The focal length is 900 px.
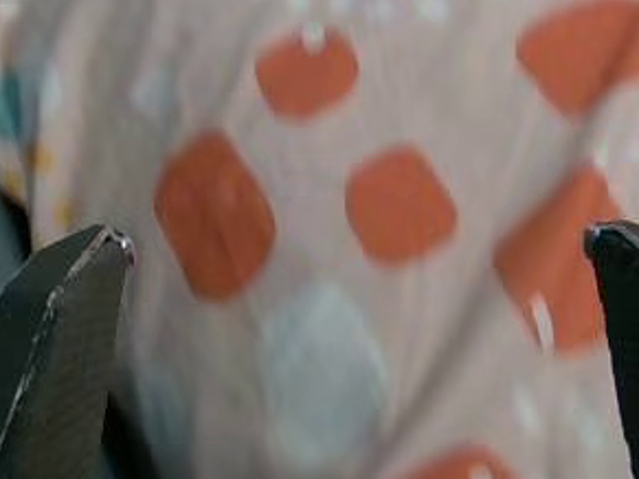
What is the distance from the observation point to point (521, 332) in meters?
0.28

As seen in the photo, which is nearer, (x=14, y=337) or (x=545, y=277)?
(x=14, y=337)

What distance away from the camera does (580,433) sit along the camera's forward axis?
26.8 centimetres

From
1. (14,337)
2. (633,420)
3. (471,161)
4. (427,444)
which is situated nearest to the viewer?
(14,337)

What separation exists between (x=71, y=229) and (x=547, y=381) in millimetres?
216

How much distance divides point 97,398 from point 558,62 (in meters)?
0.27

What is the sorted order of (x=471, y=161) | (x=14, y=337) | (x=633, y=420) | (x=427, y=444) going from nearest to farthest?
(x=14, y=337) < (x=633, y=420) < (x=427, y=444) < (x=471, y=161)

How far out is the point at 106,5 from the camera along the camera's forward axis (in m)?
0.42

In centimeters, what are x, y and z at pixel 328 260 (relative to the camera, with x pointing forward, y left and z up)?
(31.3, -0.3, -0.7)

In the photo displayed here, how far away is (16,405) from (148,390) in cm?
27.9

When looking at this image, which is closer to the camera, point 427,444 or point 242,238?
point 427,444

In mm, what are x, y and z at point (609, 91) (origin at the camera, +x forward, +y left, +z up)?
(316, -102, 53)

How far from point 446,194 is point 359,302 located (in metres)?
0.05

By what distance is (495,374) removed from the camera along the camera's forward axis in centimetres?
27.4

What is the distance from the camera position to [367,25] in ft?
1.19

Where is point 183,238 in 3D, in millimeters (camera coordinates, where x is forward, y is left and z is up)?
(346, 52, 1)

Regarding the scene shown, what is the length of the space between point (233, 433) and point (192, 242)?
0.07 metres

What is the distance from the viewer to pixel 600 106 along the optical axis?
31.2 cm

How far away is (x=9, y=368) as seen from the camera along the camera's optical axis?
80mm

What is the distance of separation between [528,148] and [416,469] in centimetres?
11.8

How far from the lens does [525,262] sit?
0.29m

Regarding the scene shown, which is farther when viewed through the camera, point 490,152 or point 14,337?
point 490,152

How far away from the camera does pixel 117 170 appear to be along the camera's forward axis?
382 mm
